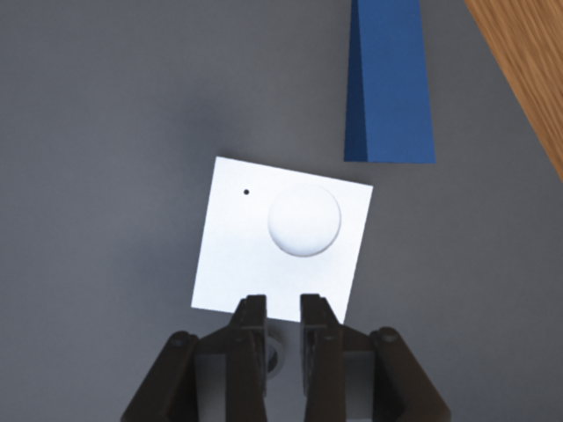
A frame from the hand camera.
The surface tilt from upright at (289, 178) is 90 deg.
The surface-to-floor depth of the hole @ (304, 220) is 0.3 inches.
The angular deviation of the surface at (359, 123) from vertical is 0 deg.
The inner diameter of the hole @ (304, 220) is 2.0 inches.
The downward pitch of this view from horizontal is 80 deg.
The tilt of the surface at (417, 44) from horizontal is 20 deg.
